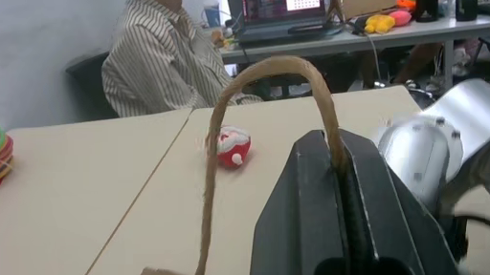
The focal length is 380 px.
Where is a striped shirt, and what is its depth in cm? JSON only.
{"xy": [164, 66], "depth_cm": 88.9}
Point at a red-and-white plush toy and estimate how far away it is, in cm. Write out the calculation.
Pixel: (233, 139)
Edges: (227, 166), (238, 128)
Size in pixels = sqrt((238 - 227)^2 + (166 - 128)^2) = 40 px
Real size: about 5.8 cm
Distance from the camera = focal length * real size / size in pixels = 380 * 5.8 / 40 = 55.1 cm
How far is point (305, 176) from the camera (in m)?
0.071
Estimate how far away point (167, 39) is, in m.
0.913
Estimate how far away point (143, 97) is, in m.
0.925
